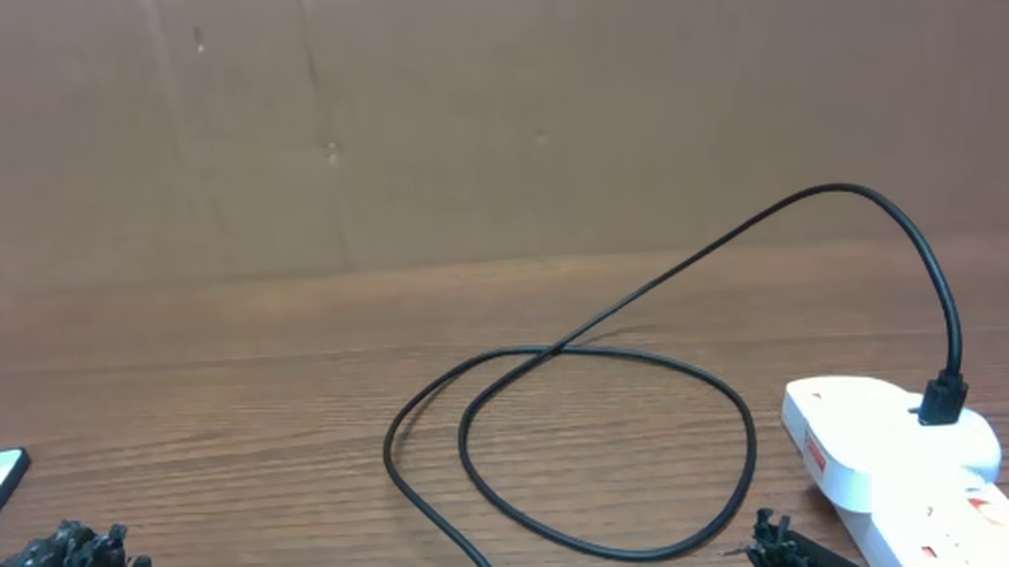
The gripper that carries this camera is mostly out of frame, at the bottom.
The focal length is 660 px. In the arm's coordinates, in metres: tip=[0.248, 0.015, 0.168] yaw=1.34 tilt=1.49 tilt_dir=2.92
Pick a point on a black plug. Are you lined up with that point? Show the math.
Black plug: pixel (947, 388)
Where the gripper would land if lowered vertically: below the image
Error right in the image ~ 0.203 m
Error up in the image ~ 0.161 m
Image right, in the arm's axes = (cos(yaw), sin(yaw)) = (cos(1.34), sin(1.34)) = (0.229, 0.973)
Image up, in the arm's axes = (-sin(yaw), cos(yaw)) = (-0.973, 0.229)
Move = error right * image right + error up * image up = 0.203 * (0.229, 0.973) + 0.161 * (-0.973, 0.229) = (-0.110, 0.234) m
Goal = tip + move = (0.248, 0.015) + (-0.110, 0.234) = (0.138, 0.249) m
Length of the move = sqrt((-0.110)**2 + 0.234**2) = 0.259 m
Lined up (within 0.02 m)? 0.259 >= 0.02, so no
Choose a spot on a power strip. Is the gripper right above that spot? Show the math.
Power strip: pixel (953, 545)
Where the gripper would land if lowered vertically: below the image
Error right in the image ~ 0.191 m
Error up in the image ~ 0.121 m
Image right, in the arm's axes = (cos(yaw), sin(yaw)) = (cos(1.34), sin(1.34)) = (0.229, 0.973)
Image up, in the arm's axes = (-sin(yaw), cos(yaw)) = (-0.973, 0.229)
Move = error right * image right + error up * image up = 0.191 * (0.229, 0.973) + 0.121 * (-0.973, 0.229) = (-0.074, 0.214) m
Goal = tip + move = (0.248, 0.015) + (-0.074, 0.214) = (0.174, 0.229) m
Length of the move = sqrt((-0.074)**2 + 0.214**2) = 0.226 m
Lined up (within 0.02 m)? 0.226 >= 0.02, so no
